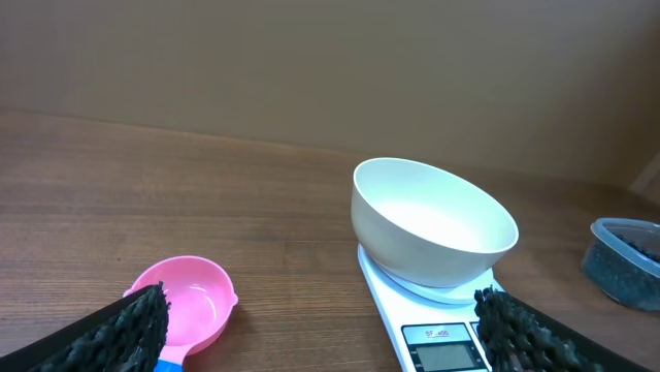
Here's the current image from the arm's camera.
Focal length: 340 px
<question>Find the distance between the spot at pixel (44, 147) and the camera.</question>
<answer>~426 millimetres</answer>
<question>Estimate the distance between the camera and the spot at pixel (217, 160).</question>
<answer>~502 millimetres</answer>
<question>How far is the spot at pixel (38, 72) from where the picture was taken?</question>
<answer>~495 millimetres</answer>
